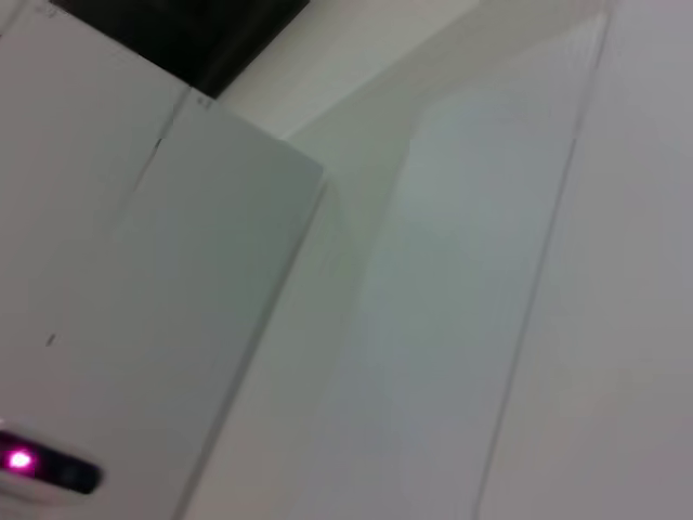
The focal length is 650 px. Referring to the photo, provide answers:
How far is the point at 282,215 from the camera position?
123.9 cm

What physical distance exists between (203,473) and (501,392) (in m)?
0.65

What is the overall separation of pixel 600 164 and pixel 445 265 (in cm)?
22.7

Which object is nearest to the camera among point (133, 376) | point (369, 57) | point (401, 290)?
point (401, 290)

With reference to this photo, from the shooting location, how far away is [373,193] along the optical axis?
1082 millimetres

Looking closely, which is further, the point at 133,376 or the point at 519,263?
the point at 133,376

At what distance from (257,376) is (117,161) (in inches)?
16.93

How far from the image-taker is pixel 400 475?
73.1 centimetres

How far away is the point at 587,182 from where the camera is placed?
27.60 inches

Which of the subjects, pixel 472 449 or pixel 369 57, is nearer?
pixel 472 449

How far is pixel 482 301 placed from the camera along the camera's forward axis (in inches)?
29.52

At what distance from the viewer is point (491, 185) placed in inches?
32.80

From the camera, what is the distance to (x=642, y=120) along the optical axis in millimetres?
674

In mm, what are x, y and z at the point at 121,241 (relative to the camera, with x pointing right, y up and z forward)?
(-384, 35, 1093)

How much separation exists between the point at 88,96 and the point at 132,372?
1.505 ft

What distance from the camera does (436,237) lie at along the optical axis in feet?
2.88

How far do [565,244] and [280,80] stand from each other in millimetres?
1308

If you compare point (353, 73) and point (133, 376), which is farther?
point (353, 73)

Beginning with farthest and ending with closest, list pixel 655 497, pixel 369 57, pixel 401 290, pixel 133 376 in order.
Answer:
1. pixel 369 57
2. pixel 133 376
3. pixel 401 290
4. pixel 655 497

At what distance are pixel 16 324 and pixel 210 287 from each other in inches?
11.96

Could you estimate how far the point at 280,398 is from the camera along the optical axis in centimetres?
102.1

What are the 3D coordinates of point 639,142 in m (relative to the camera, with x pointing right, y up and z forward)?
(0.287, 0.120, 0.665)

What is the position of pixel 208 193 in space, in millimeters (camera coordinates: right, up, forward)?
(-259, 123, 1172)
